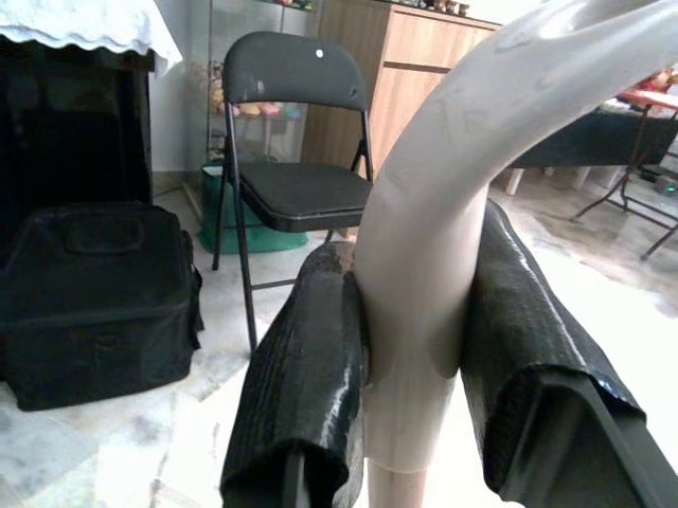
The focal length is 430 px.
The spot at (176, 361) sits 95.0 cm from the camera.
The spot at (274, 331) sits 6.5 cm from the camera.
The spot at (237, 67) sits 103.7 cm from the camera.
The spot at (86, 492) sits 76.4 cm from the camera.
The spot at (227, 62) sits 104.1 cm from the camera.
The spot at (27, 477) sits 77.0 cm from the camera.
